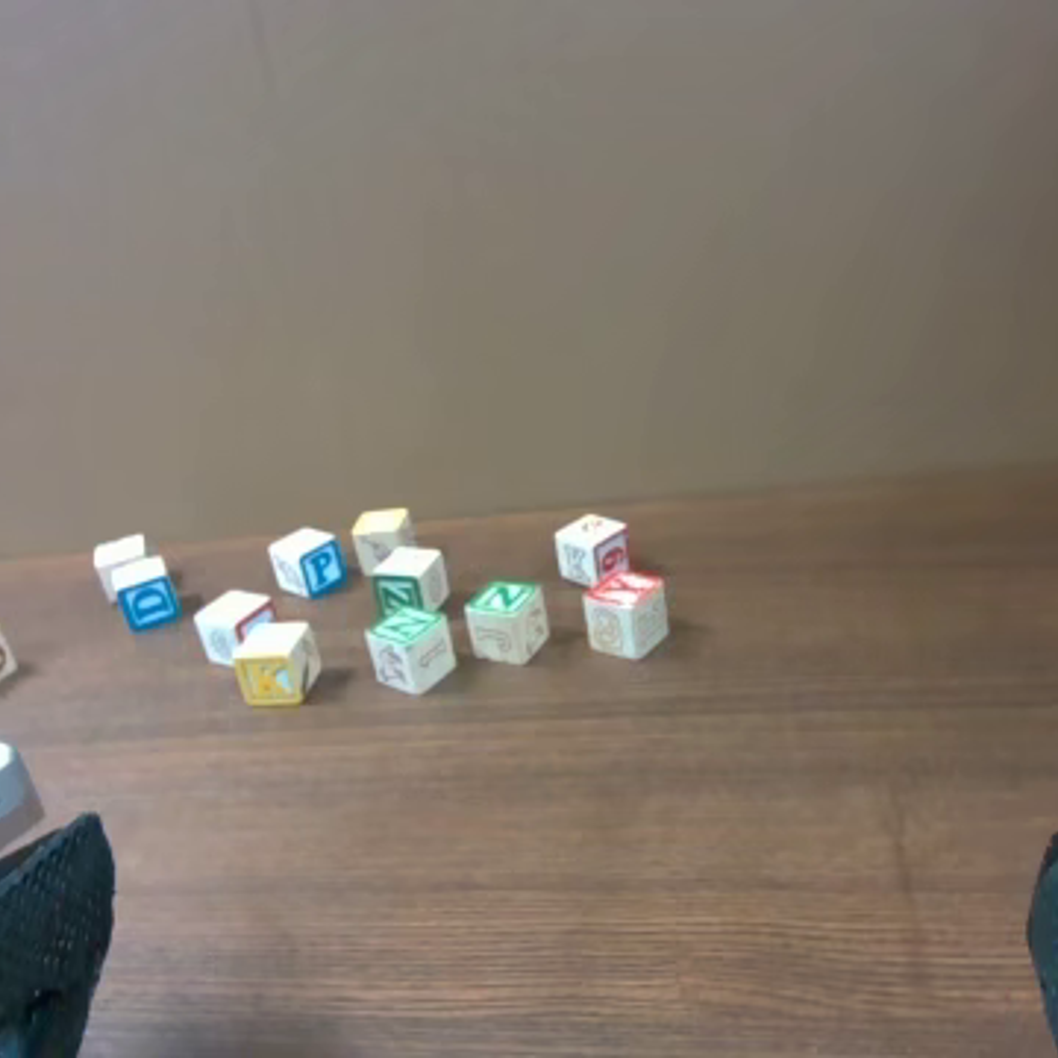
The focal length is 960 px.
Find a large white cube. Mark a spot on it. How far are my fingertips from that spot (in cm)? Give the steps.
Where the fingertips would meet: at (570, 877), depth: about 9.5 cm
Large white cube: at (239, 612), depth: about 50.4 cm
Ahead = object depth - fingertip depth = 50.4 - 9.5 = 40.9 cm
Right of the fingertips: about -17.6 cm
Down from the fingertips: about 1.0 cm
Distance = sqrt(ahead^2 + right^2 + down^2) = sqrt(40.9^2 + (-17.6)^2 + 1.0^2) = 44.5 cm
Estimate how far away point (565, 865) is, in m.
0.349
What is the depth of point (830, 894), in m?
0.320
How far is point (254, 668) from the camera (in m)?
0.467
